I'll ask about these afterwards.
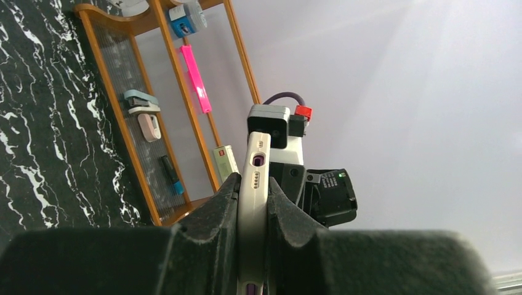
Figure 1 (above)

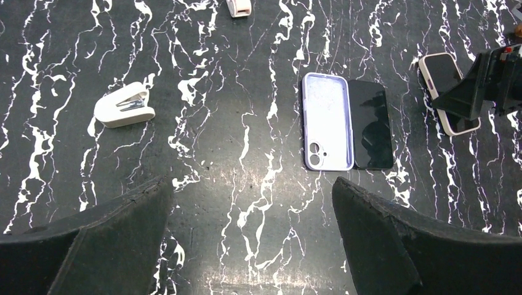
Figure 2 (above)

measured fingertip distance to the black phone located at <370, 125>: 332 mm.
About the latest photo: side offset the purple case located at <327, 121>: Right by 111 mm.
